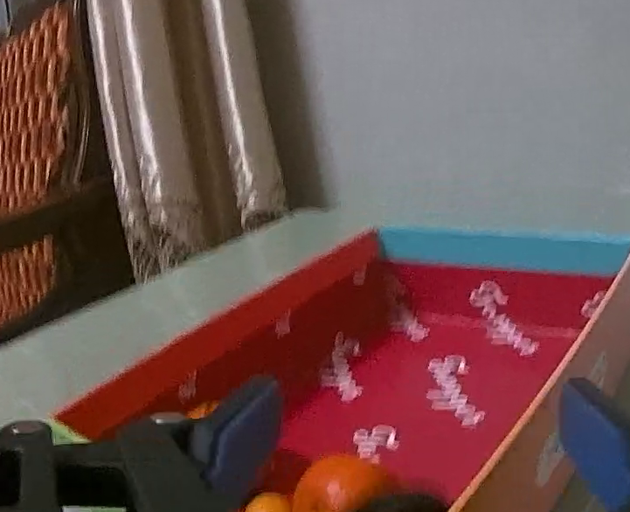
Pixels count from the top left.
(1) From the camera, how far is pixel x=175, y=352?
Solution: I'd estimate 29.1 cm.
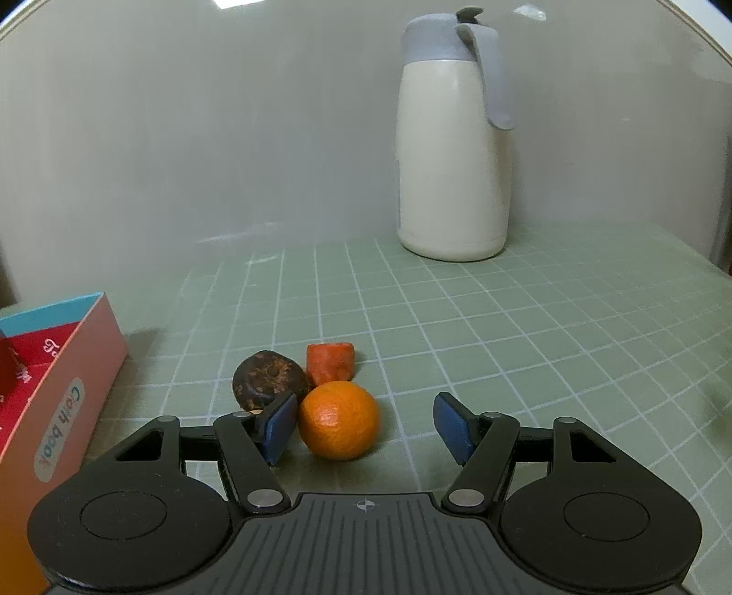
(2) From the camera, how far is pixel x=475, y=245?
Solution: I'd estimate 33.8 cm.
